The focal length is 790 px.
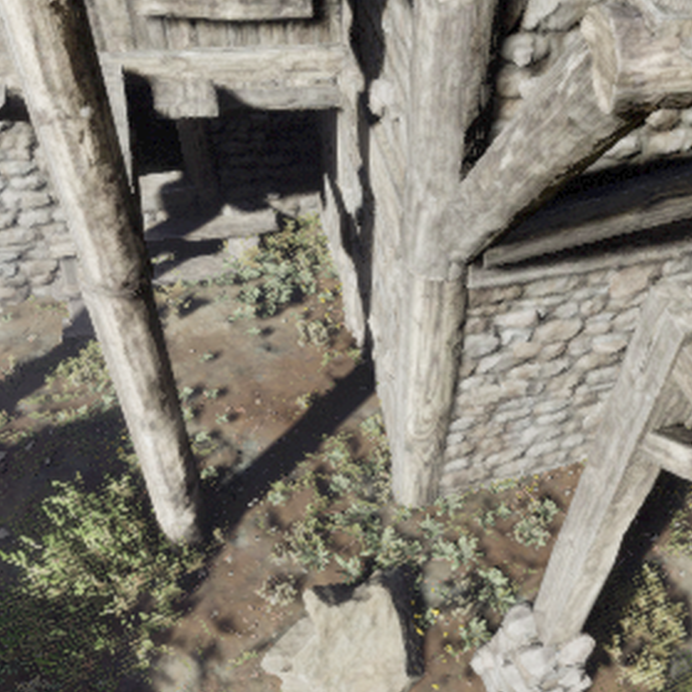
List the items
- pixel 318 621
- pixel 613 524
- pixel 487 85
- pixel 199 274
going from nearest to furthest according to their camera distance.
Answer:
pixel 613 524, pixel 487 85, pixel 318 621, pixel 199 274

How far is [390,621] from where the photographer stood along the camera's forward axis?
709 centimetres

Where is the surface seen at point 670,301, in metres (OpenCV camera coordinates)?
(1.41, -0.19, 3.24)

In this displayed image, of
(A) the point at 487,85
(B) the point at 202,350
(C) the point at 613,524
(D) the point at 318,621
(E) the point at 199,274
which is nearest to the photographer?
(C) the point at 613,524

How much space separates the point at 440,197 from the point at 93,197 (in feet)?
6.95

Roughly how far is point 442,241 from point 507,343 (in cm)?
145

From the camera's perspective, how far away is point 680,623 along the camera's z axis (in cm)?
666

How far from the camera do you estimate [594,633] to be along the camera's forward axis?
678 centimetres

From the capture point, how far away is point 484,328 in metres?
6.48

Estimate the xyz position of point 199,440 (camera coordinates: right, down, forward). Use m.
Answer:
(-1.53, 1.09, 9.22)

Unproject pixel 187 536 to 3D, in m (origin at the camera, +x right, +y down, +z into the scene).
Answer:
(-1.46, 1.89, 8.01)

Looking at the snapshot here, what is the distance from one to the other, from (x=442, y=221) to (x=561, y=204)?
0.82 metres

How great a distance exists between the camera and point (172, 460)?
715 cm

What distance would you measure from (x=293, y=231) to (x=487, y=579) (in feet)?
19.4

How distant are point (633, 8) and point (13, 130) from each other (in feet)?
29.5

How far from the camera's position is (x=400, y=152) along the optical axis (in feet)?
20.0

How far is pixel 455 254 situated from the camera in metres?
5.57

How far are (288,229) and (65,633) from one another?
596cm

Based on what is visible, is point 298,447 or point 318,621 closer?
point 318,621

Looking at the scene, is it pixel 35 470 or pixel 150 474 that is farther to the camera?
pixel 35 470

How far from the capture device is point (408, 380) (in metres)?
6.81

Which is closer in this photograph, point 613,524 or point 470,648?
point 613,524

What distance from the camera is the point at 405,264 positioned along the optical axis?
6.03 metres
